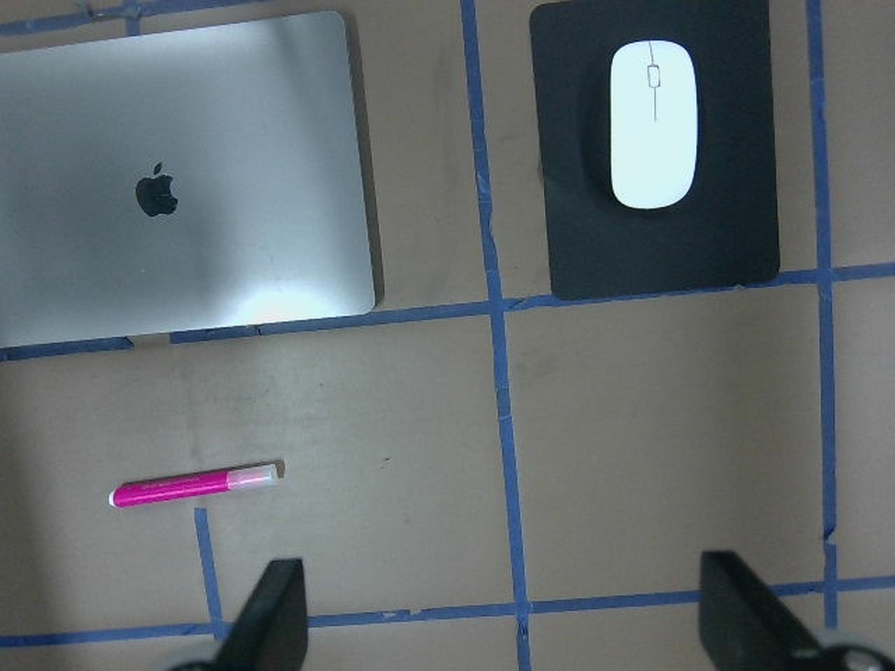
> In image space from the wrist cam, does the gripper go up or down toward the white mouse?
up
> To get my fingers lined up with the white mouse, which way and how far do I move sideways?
right: 0.125 m
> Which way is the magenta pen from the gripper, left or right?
left
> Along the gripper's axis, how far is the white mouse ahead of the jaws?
0.301 m
